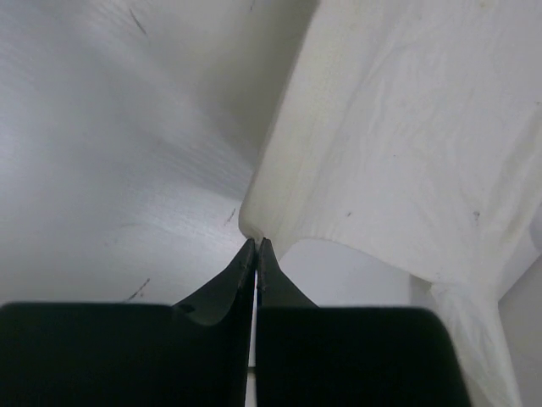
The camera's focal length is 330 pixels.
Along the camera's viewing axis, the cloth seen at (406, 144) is 32.1 centimeters out.
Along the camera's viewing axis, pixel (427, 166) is 35.3 centimeters out.
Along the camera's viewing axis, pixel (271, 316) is 3.3 centimeters out.
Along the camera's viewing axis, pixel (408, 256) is 42.1 centimeters out.
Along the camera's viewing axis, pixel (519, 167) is 46.5 centimeters out.
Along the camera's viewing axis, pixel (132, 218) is 23.2 centimeters out.
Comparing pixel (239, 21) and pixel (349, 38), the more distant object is pixel (349, 38).
